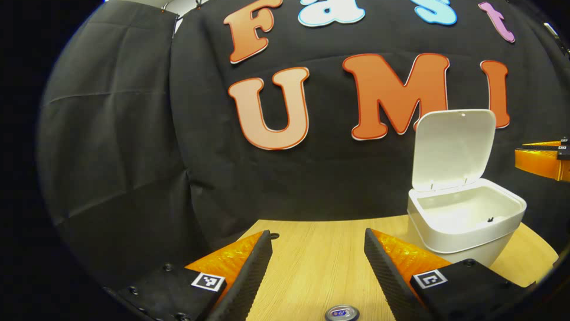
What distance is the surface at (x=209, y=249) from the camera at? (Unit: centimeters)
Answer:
Around 79.2 cm
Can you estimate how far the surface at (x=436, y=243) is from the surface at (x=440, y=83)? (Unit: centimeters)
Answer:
Around 50.9 cm
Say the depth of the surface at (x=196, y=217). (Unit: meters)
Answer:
Around 0.775 m
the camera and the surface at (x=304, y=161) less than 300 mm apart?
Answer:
No
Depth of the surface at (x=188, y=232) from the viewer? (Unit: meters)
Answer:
Around 0.705 m
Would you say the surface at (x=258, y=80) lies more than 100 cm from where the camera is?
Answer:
No
